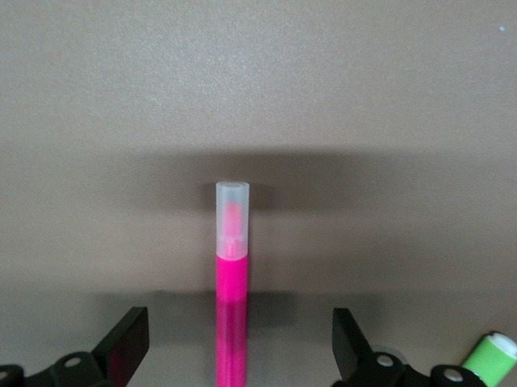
Distance between end-effector fingertips and the slim magenta-pink marker? Tell me briefly.
The gap from the gripper tips to the slim magenta-pink marker is around 2.9 cm.

